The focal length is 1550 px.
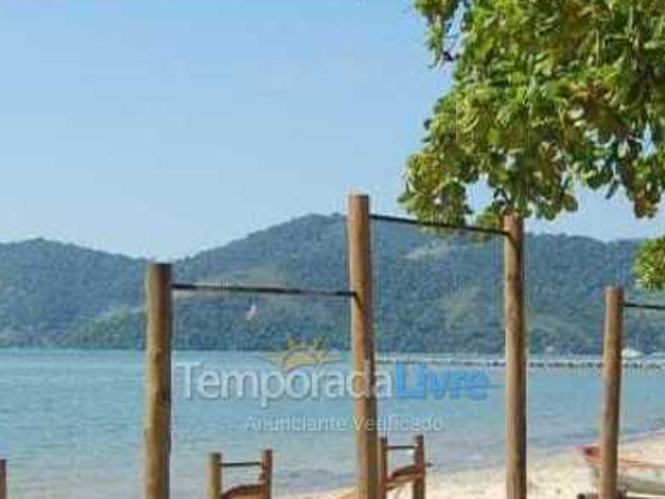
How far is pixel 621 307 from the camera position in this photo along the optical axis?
11.4 metres

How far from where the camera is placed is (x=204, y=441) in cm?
4775

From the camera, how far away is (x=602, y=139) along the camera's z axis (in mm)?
11102

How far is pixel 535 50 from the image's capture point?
1115 cm

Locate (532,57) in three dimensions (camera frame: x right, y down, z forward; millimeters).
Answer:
(1432, -1372, 11160)

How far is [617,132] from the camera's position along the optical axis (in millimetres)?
11056

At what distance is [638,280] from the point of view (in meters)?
16.7

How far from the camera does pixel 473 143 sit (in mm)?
11310

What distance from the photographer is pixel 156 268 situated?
8.33 meters

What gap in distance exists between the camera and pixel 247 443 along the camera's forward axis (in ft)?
157

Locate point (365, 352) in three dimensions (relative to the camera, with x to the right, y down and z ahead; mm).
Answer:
(196, 600, 9009)
